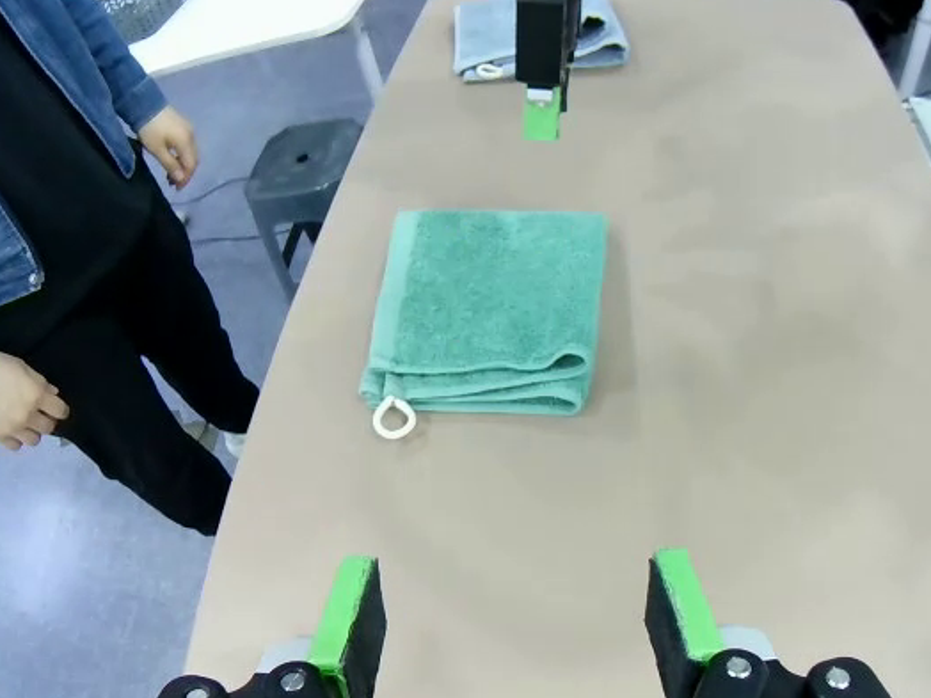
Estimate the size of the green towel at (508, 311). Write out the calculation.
True size ≈ 17.0 cm
Edge pixels: (376, 307), (597, 315)
Size in pixels = √((597 − 376)² + (315 − 307)²) = 221 px
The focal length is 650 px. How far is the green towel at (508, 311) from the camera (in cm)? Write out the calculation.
Distance from the camera = focal length × true size / size in pixels = 650 × 17.0 / 221 = 50.0 cm
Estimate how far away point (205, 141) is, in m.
2.226
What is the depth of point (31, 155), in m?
0.492
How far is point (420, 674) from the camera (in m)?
0.374
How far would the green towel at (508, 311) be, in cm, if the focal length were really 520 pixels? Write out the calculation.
Distance from the camera = focal length × true size / size in pixels = 520 × 17.0 / 221 = 40.0 cm
